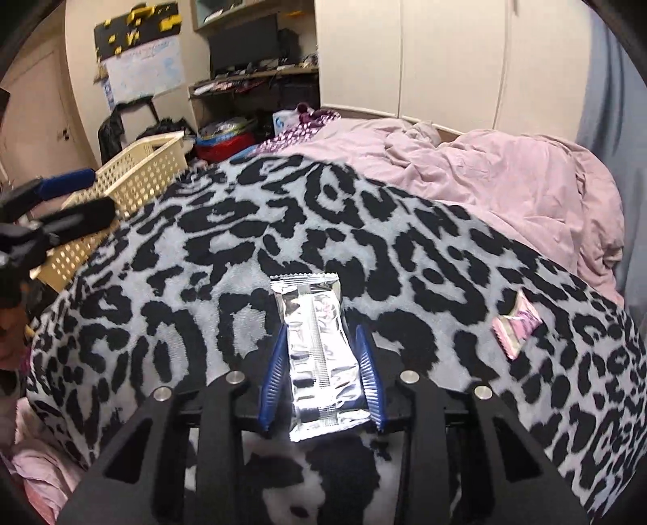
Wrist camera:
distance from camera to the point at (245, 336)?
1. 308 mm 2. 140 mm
2. 140 mm
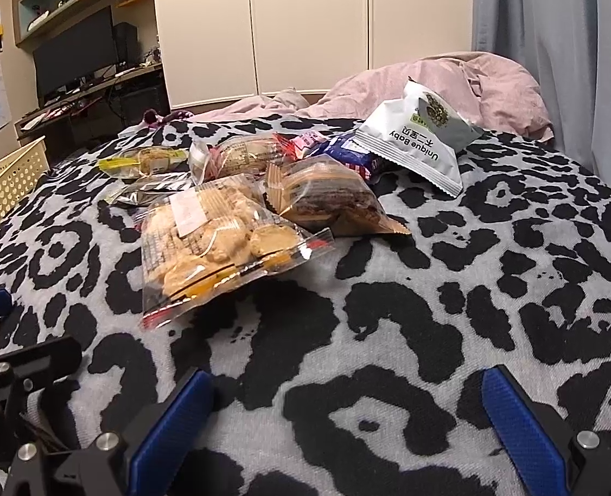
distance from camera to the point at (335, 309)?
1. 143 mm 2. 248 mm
1. 143 mm
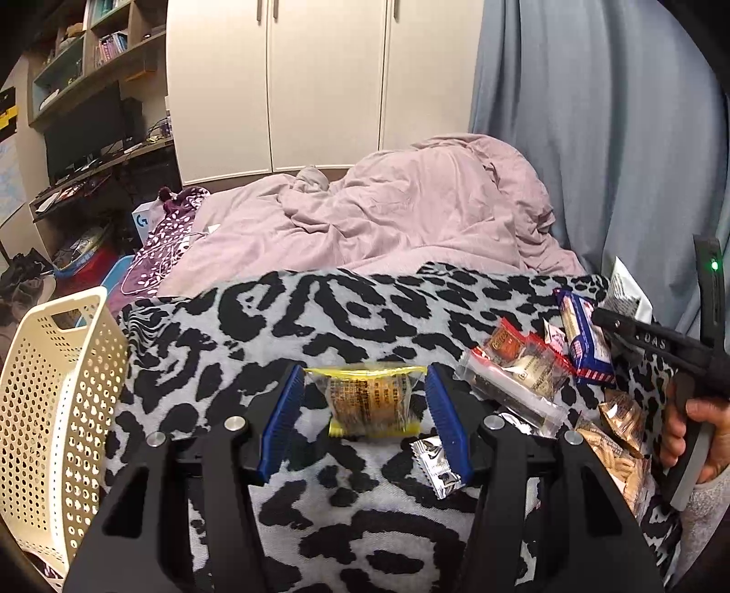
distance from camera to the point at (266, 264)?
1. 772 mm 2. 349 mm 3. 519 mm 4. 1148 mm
3. 519 mm
